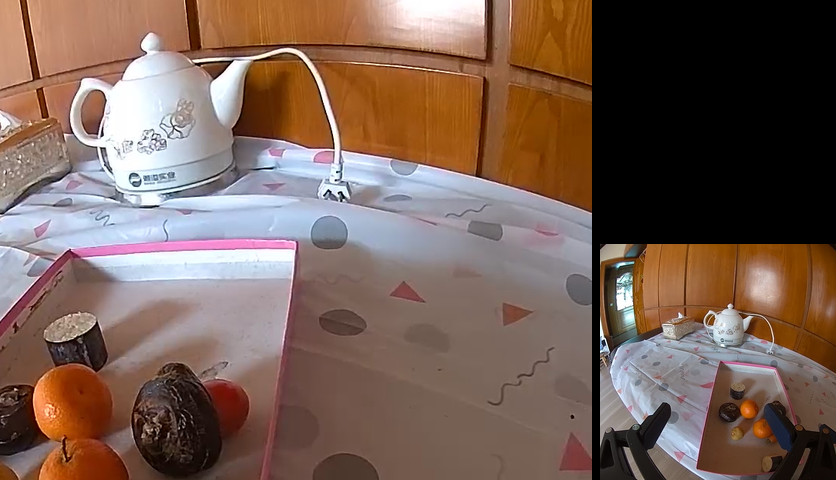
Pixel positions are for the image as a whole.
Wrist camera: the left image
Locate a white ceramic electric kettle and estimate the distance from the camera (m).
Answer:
[171,125], 0.481 m

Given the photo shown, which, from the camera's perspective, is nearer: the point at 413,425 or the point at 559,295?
the point at 413,425

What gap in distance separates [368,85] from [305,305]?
12.50 inches

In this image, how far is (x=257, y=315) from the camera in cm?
30.0

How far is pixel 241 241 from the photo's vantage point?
337 millimetres

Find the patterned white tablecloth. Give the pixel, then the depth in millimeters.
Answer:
(534, 341), 290 millimeters

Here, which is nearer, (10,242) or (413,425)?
(413,425)

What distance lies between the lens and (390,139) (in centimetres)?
53.8

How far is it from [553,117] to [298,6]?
0.30m

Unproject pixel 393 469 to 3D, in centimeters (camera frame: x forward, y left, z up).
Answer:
(19.4, -4.6, -10.2)

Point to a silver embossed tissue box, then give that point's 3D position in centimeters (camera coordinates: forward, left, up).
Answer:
(8, 168), at (58.0, 39.2, 12.7)

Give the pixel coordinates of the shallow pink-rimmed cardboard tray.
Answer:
[273,332]

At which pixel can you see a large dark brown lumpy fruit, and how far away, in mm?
(175, 419), 175 mm

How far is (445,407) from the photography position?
232 millimetres

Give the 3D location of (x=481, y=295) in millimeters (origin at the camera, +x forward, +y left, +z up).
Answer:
(337, -139, -34)

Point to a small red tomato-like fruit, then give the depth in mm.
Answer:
[231,404], 202 mm

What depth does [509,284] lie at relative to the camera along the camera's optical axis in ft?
1.15

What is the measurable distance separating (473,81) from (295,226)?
0.852 ft

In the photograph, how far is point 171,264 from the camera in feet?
1.13

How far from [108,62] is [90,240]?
1.321 feet

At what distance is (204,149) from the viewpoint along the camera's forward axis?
1.673 ft

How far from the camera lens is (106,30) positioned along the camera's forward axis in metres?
0.65

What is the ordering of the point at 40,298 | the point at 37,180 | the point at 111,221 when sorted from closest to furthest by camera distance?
the point at 40,298 → the point at 111,221 → the point at 37,180
